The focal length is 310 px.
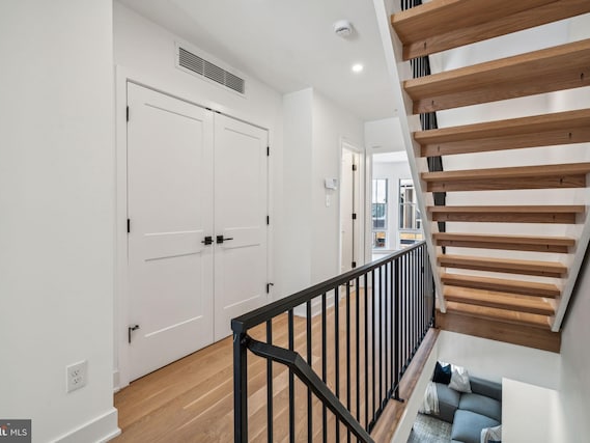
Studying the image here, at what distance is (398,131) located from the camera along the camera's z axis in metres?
4.46

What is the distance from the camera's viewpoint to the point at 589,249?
2.05 m

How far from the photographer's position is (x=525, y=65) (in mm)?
1351

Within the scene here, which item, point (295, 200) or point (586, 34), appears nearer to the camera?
point (586, 34)

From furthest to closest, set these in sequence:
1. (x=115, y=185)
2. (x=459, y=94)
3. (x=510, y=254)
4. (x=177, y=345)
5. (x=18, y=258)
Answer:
(x=510, y=254)
(x=177, y=345)
(x=115, y=185)
(x=459, y=94)
(x=18, y=258)

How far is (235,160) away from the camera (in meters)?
2.95

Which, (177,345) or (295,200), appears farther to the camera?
(295,200)

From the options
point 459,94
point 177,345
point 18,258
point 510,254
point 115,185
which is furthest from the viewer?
point 510,254

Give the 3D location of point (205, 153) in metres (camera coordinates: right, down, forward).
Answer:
(-0.77, -0.59, 2.64)

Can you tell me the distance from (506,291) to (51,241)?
10.6 feet

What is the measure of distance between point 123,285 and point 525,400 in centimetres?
520

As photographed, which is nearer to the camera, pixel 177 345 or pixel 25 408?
pixel 25 408

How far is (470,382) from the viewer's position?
19.1 feet

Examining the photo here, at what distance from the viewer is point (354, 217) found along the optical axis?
15.3 feet

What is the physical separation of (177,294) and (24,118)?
1534mm

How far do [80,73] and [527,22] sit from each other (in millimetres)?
2036

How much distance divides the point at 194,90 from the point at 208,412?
2.34 metres

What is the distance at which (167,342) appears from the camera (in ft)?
7.71

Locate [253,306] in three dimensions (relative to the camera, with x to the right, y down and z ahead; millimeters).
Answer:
(-429, 876, 3177)

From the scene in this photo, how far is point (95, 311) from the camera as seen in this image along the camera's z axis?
5.12ft

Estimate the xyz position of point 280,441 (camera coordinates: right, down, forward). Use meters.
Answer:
(-0.08, 1.16, 1.63)

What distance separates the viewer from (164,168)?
2314 mm

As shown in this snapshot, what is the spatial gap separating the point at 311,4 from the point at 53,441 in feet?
9.29
